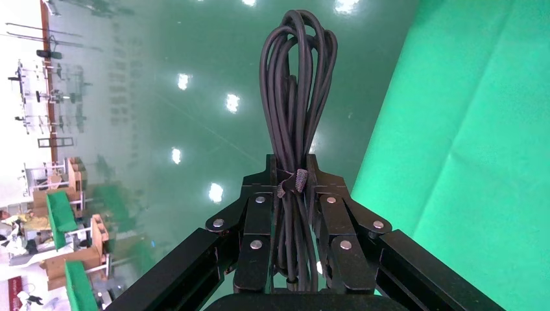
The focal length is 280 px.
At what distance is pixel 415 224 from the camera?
1.416 ft

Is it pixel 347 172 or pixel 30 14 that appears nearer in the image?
pixel 347 172

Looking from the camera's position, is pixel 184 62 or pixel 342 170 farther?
pixel 184 62

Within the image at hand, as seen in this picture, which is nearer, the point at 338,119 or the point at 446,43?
the point at 446,43

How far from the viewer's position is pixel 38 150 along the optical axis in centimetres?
364.4

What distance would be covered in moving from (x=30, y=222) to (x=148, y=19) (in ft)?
11.661

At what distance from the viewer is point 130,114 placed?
125.3 cm

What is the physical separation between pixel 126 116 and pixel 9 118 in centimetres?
335.1

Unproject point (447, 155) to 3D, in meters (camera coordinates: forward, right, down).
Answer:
(0.389, 0.239, -0.004)

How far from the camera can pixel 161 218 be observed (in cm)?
115.3

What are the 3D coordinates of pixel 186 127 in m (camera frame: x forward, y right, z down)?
(0.896, -0.283, -0.098)

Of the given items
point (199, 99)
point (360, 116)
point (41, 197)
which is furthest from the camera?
point (41, 197)

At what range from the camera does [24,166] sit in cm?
357.8

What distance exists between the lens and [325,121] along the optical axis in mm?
518

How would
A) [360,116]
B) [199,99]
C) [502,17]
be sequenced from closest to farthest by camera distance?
[502,17]
[360,116]
[199,99]

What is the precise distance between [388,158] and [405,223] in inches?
4.14

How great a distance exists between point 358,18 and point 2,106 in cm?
451.1

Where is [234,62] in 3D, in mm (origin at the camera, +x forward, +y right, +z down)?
(678, -99, -232)

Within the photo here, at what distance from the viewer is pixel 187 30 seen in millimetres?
810

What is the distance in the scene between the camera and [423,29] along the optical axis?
1.276 feet

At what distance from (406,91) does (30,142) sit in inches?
181.05

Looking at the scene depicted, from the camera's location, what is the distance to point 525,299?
1.157 feet

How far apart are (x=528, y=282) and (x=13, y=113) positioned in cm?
474.3
